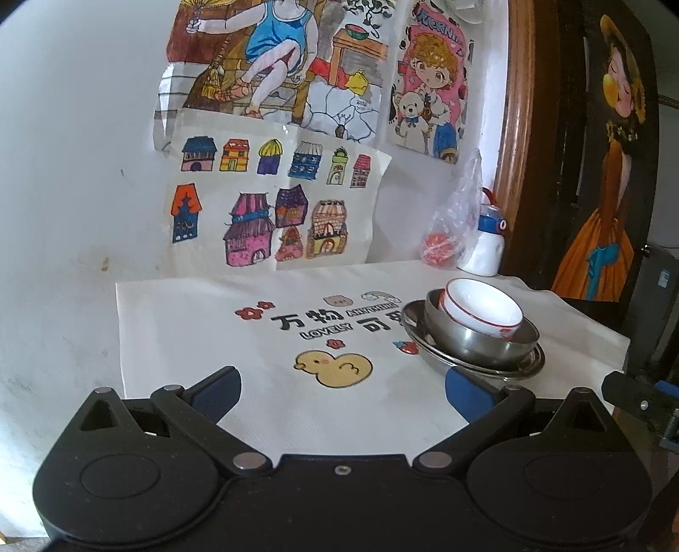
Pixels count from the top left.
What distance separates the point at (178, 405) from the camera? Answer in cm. It's 7.9 centimeters away.
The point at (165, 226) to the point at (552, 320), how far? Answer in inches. Just about 25.2 inches.
